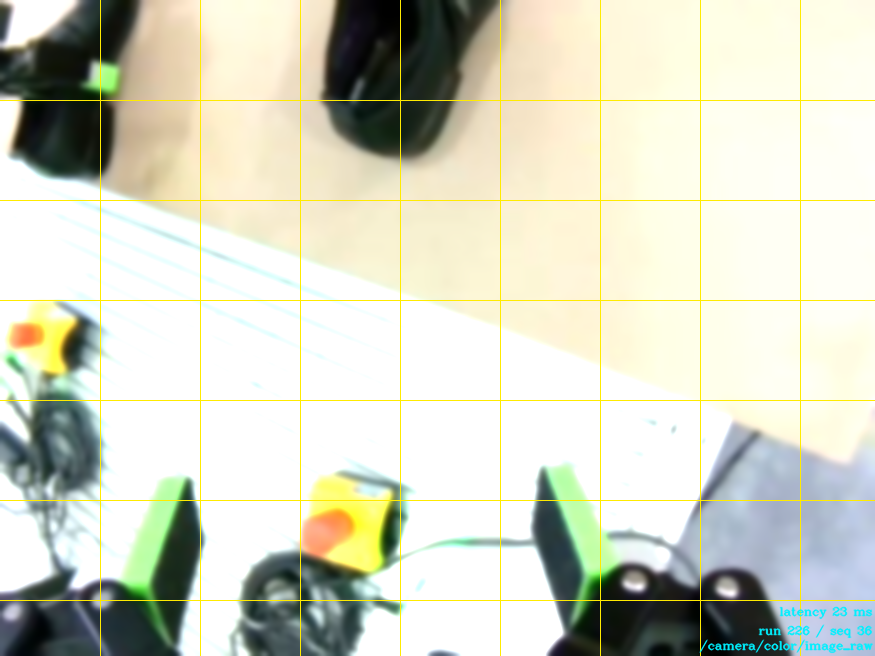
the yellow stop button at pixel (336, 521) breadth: 7.1 centimetres
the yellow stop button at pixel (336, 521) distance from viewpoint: 55.8 centimetres
